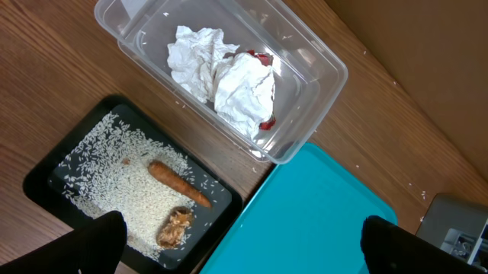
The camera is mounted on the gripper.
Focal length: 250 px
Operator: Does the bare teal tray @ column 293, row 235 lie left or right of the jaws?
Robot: right
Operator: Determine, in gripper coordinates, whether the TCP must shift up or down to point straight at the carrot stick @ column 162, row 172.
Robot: down
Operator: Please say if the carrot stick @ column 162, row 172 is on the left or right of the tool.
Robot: left
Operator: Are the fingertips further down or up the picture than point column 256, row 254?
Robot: up
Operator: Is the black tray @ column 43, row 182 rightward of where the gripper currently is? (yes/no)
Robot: no
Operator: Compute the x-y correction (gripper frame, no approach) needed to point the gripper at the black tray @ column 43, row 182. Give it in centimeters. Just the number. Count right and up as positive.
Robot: -29.9, -14.6
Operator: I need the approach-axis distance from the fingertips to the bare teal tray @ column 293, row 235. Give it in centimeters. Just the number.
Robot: 26.8
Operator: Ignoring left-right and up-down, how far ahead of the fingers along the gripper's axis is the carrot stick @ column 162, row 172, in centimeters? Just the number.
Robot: 25.0
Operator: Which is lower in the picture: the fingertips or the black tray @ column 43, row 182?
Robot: the fingertips
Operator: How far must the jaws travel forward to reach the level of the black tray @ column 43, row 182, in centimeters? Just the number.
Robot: 22.5
